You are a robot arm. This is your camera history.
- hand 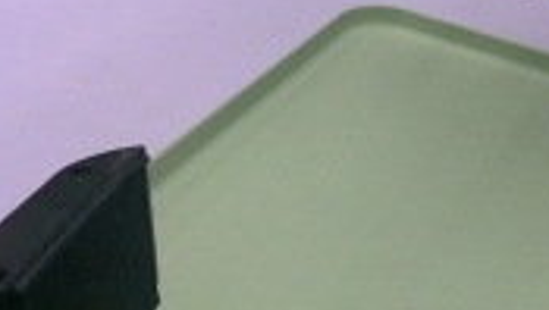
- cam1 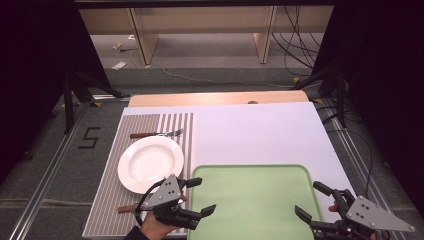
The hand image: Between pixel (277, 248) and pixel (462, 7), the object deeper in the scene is pixel (462, 7).
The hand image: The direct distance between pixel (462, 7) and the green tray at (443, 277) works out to 28 centimeters.
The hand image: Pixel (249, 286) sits 28 centimeters from the camera.
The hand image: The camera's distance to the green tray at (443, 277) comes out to 29 centimeters.
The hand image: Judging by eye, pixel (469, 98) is 40 centimeters from the camera.
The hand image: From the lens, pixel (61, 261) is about 7 centimeters away.
